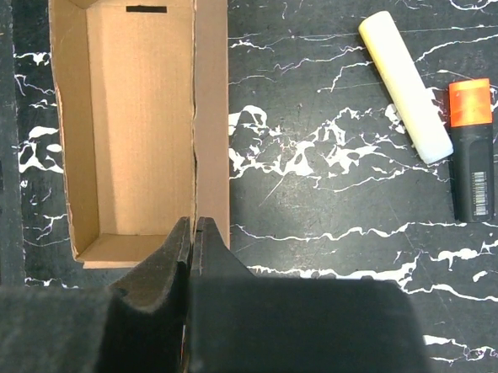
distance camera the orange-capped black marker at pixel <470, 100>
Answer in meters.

around 0.263 meters

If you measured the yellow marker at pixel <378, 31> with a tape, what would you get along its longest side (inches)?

around 4.6 inches

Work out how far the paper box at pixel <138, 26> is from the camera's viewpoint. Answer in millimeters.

around 279 millimeters

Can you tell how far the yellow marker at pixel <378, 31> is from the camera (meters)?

around 0.266 meters

